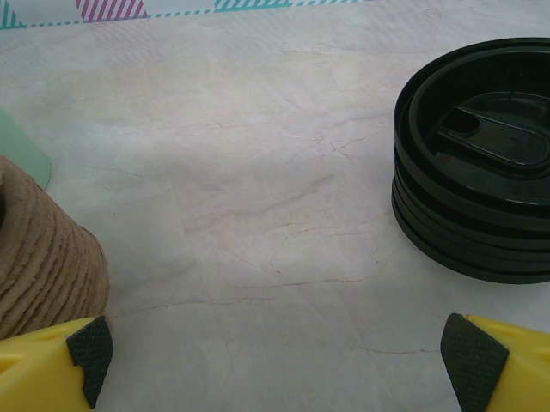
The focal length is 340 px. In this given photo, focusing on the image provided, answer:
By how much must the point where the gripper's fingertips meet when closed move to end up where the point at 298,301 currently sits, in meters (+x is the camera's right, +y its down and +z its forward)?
(0.012, 0.011, 0.070)

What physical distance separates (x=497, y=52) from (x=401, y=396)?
14.9 cm

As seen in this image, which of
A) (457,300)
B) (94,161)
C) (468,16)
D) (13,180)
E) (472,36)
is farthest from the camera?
(468,16)

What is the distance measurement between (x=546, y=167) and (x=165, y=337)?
0.179 meters

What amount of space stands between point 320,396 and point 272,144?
0.508 ft

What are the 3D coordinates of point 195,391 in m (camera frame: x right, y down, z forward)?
(-0.032, 0.079, 0.144)

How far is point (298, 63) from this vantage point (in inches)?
11.44

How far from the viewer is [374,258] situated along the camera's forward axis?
17.2 centimetres

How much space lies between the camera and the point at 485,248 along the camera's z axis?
0.125 meters

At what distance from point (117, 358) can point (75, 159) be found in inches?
6.21

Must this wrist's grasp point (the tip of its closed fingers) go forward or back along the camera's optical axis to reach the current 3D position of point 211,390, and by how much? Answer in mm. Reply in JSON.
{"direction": "forward", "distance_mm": 51}

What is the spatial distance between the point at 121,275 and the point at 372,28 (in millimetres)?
300

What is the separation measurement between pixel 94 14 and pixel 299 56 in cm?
29.6

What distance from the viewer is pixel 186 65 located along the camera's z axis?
31.0cm

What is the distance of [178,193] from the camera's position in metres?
0.215

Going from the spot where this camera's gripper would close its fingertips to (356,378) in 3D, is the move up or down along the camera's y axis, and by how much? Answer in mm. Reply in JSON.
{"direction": "down", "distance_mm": 37}

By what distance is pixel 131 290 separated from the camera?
17.6cm

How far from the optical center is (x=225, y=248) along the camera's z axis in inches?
7.31

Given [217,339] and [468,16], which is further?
[468,16]

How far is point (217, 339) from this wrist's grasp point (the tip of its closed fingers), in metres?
0.073

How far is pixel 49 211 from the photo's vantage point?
0.107 meters

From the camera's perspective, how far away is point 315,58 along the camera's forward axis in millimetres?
292

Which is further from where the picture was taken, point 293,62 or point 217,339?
point 293,62

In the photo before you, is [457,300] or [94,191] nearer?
[457,300]

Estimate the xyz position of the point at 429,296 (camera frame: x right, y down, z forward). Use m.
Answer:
(0.074, 0.042, 0.157)

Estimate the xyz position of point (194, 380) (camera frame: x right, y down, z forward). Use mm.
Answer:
(-33, 76, 146)

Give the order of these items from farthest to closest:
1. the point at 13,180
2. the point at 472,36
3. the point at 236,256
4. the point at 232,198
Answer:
the point at 472,36
the point at 232,198
the point at 236,256
the point at 13,180
